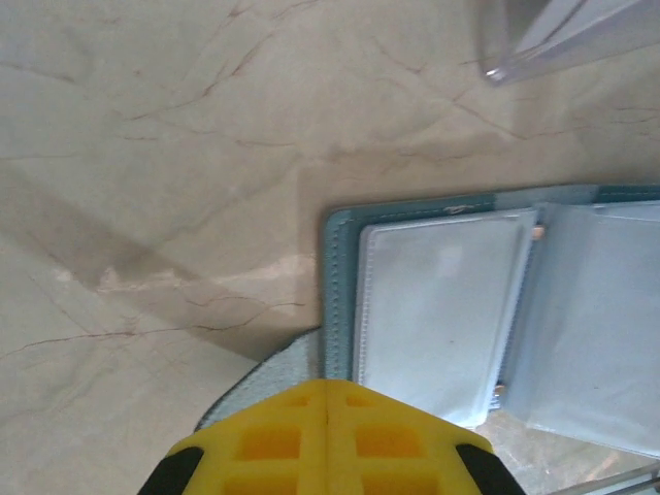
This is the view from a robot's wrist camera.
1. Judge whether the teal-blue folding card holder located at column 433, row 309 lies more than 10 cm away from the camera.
Yes.
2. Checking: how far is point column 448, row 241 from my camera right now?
12.5 cm.
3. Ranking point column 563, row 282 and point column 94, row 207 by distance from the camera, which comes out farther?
Point column 563, row 282.
